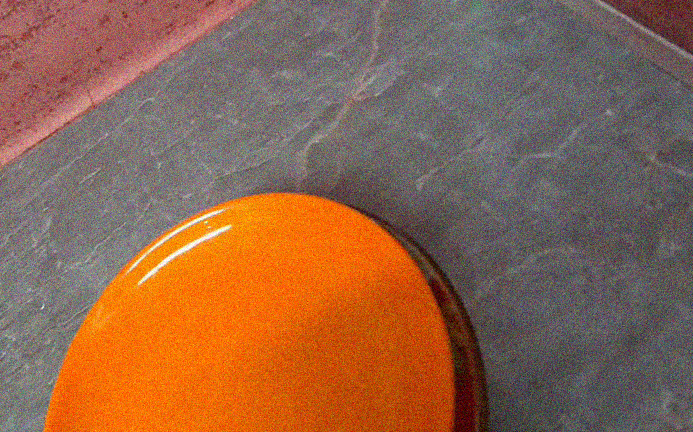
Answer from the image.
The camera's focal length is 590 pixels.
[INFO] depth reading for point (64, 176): 35.1 centimeters
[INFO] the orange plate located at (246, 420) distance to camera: 20.7 centimeters
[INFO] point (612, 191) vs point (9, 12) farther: point (9, 12)
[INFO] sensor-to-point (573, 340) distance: 21.1 centimeters
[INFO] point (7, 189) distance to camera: 36.3 centimeters
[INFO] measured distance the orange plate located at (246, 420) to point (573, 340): 11.1 centimeters
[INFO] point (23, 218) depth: 33.8 centimeters
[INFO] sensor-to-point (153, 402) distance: 21.8 centimeters
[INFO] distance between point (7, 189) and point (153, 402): 22.8 centimeters
